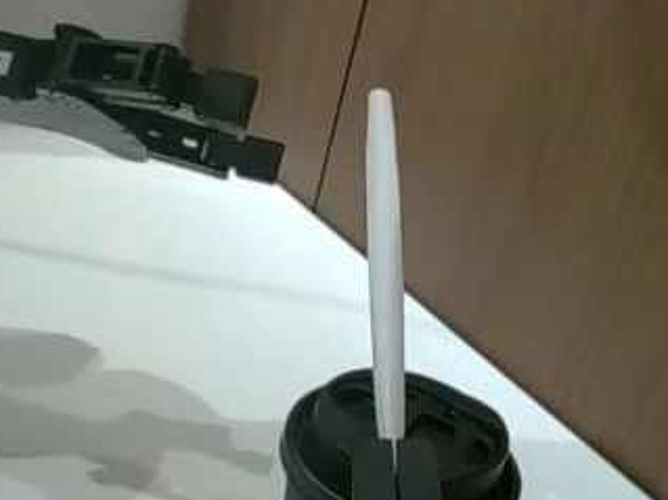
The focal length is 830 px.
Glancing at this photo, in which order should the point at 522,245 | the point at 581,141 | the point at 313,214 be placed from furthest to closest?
the point at 313,214 > the point at 522,245 > the point at 581,141

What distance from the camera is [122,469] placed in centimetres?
39.8

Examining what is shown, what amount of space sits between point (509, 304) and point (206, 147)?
0.293m

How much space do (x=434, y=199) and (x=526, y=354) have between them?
145mm

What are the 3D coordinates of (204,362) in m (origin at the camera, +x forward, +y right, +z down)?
(0.501, -0.079, 0.069)

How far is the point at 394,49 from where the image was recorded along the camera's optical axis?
676mm

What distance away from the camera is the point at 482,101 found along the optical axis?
593 mm

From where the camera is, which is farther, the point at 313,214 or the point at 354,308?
the point at 313,214

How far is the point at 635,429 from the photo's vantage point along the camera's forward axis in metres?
0.493

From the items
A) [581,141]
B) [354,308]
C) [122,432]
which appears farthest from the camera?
[354,308]

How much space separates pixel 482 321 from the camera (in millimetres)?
604

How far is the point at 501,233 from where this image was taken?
584 millimetres

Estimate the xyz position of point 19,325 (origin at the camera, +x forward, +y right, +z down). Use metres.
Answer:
(0.493, -0.188, 0.045)

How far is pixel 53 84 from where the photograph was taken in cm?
31.3

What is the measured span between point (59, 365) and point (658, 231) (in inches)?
13.87

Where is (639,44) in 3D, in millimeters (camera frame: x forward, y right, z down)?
(482, 179, -120)

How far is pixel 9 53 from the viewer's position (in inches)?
12.60

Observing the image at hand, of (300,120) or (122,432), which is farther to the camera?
(300,120)

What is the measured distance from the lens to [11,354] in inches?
18.27

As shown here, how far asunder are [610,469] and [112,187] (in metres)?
0.469

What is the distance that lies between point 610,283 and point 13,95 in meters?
0.358

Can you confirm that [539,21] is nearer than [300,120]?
Yes

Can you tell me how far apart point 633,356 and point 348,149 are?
1.100 ft
